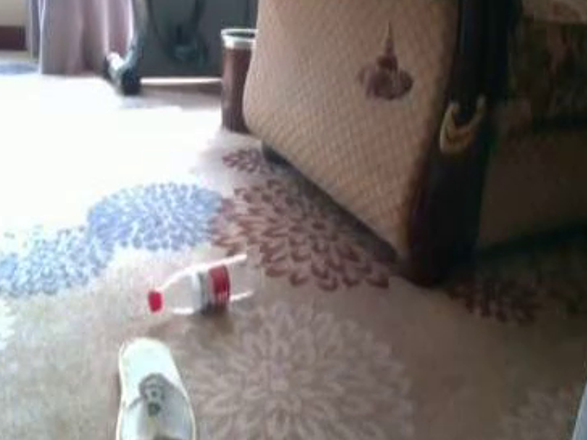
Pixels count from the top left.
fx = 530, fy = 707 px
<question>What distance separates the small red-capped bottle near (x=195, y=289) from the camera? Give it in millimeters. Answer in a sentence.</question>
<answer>In this image, the depth of the small red-capped bottle near (x=195, y=289) is roughly 970 millimeters.</answer>
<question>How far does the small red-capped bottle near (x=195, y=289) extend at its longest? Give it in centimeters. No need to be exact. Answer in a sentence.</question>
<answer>At its longest, the small red-capped bottle near (x=195, y=289) measures roughly 21 centimeters.</answer>
